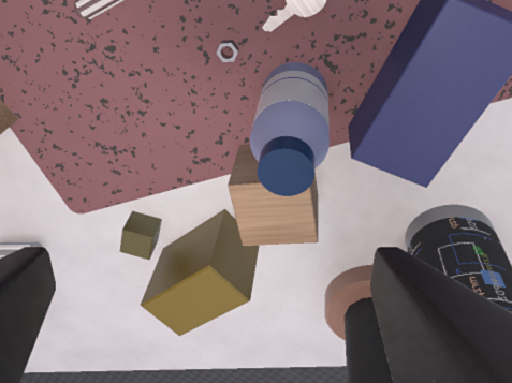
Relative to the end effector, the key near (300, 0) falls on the right.
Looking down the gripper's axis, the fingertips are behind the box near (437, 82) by 15.5 cm.
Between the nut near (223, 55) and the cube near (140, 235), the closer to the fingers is the nut.
